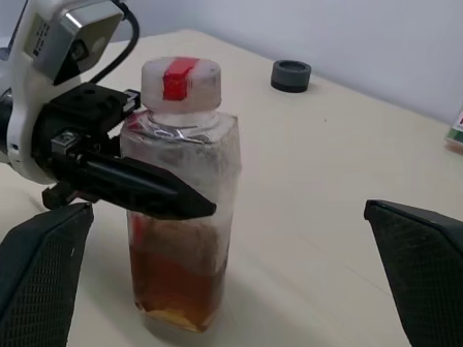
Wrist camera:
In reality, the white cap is 3.9 centimetres wide.
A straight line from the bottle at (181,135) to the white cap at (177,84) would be 2.6 centimetres long.
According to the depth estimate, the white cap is 19.4 centimetres from the camera.
